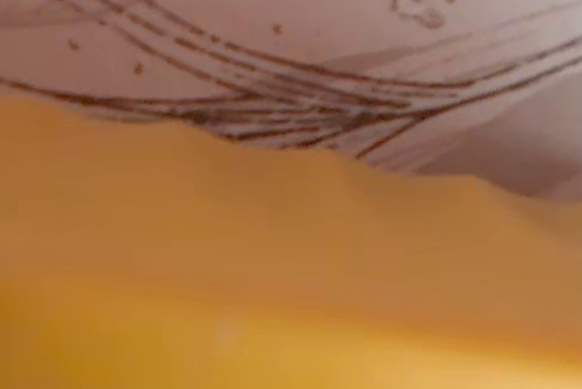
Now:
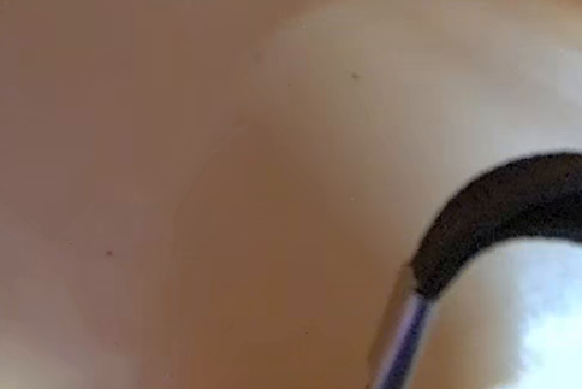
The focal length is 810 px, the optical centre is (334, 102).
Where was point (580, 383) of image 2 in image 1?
out of view
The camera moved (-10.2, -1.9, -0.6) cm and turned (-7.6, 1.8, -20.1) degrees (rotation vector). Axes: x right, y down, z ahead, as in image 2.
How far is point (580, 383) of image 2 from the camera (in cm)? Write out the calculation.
Match in image 1: out of view, so can't triangulate
Depth ≈ 10.9 cm
